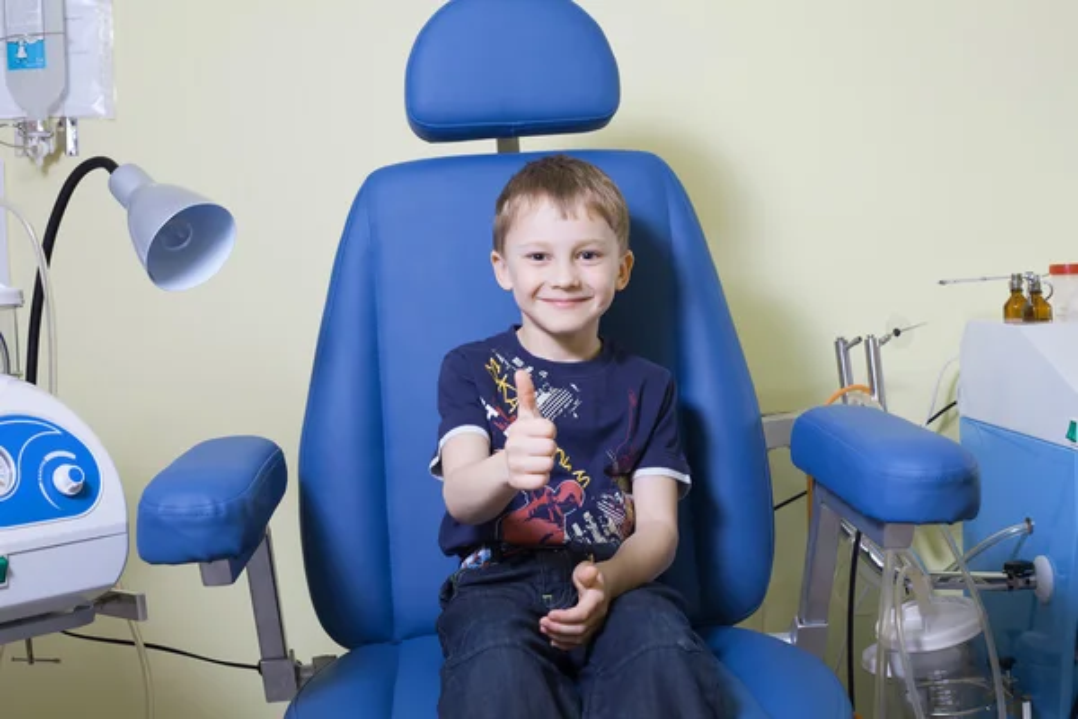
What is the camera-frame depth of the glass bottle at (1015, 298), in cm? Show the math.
Opposite edges: (1021, 273), (1013, 323)
Physical span across the view ≈ 7.5 cm
Span in the image = √((1021 − 1013)² + (323 − 273)²) = 51 px
Focal length ≈ 1110 px
Depth = focal length × physical span ÷ span in the image = 1110 × 7.5 ÷ 51 = 163.2 cm
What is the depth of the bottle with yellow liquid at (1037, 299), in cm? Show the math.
Opposite edges: (1038, 275), (1037, 322)
Physical span across the view ≈ 7.0 cm
Span in the image = √((1038 − 1037)² + (322 − 275)²) = 47 px
Depth = focal length × physical span ÷ span in the image = 1110 × 7.0 ÷ 47 = 165.3 cm
